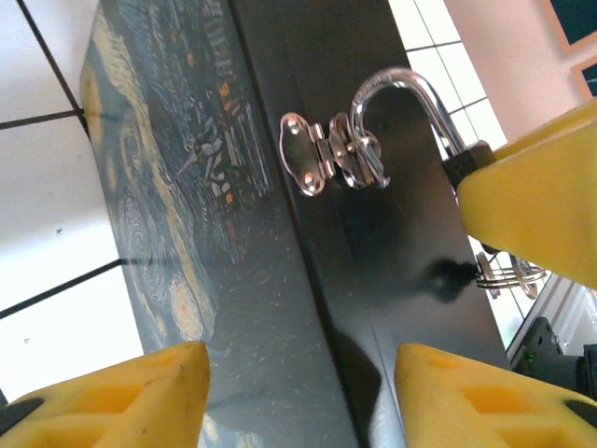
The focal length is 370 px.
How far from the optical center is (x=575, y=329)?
58.4cm

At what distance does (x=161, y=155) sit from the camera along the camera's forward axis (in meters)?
0.152

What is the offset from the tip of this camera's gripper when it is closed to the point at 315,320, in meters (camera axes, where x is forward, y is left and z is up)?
(0.001, -0.003, 0.010)

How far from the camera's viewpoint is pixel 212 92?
111 mm

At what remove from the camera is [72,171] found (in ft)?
0.753

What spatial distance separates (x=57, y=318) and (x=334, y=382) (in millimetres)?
185

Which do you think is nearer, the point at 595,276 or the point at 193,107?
the point at 595,276

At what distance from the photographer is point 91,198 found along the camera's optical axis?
23.2cm

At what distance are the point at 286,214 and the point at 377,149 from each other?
0.120ft

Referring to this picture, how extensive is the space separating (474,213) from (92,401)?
0.095m

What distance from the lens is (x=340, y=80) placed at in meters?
0.116

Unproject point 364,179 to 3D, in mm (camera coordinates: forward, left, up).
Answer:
(110, -20, 14)

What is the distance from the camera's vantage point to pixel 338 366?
9.2 centimetres

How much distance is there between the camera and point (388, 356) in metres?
0.102

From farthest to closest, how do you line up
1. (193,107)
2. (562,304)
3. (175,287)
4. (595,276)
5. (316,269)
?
(562,304)
(175,287)
(193,107)
(316,269)
(595,276)

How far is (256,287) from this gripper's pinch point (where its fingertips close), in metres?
0.028

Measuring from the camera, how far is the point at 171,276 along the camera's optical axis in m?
0.171

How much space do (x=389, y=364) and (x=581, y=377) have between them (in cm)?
44.8

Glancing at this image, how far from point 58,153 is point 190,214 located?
14.5 centimetres

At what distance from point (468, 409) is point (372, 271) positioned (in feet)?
0.164

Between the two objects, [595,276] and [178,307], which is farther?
[178,307]

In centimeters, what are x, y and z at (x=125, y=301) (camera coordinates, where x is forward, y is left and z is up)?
(23.0, 10.7, -4.7)

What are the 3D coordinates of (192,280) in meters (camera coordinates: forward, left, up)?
(0.151, 0.043, -0.022)

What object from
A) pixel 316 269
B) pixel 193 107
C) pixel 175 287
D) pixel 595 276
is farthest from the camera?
pixel 175 287

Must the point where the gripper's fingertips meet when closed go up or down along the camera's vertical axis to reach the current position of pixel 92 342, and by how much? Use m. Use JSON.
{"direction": "down", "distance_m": 0.034}

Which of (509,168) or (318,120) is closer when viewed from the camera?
(509,168)

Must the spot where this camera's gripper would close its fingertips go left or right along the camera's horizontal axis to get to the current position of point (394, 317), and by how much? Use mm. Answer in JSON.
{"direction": "right", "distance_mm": 27}
